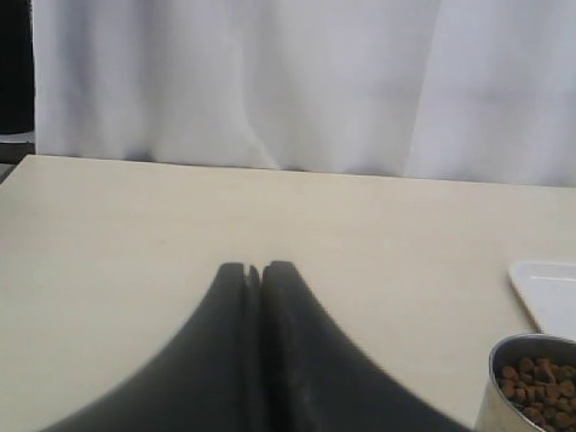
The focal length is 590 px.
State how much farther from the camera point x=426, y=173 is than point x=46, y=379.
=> roughly 31.8 centimeters
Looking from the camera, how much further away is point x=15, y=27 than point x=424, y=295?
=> roughly 28.2 centimeters
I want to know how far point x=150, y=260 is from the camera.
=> roughly 50.6 centimeters
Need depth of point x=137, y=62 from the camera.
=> roughly 61.9 centimeters
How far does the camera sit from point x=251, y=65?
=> roughly 62.5 centimeters
